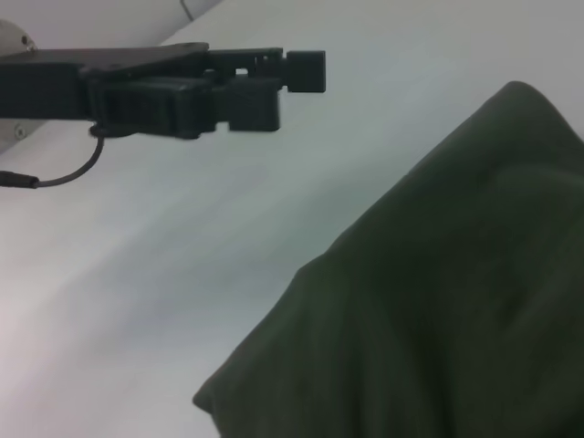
From the viewpoint of this shot, is the point at (261,151) under 60 cm away?
(A) Yes
(B) No
(A)

camera to the point at (42,227) distance pls
(A) 49.0 cm
(B) 180.2 cm
(C) 25.6 cm
(D) 94.0 cm
(A)

i need the depth for the point at (78,39)
(A) 110.6 cm
(B) 24.8 cm
(C) 40.8 cm
(D) 67.2 cm
(D)

distance from camera to the point at (227,159)?
(A) 204.2 cm
(B) 95.0 cm
(C) 44.2 cm
(C)

For my depth test, please say which of the point at (112,225) and the point at (438,127) is the farther object.
(A) the point at (112,225)
(B) the point at (438,127)
(A)

Estimate depth: the point at (139,165).
(A) 24.2 cm
(B) 49.8 cm
(C) 11.7 cm
(B)

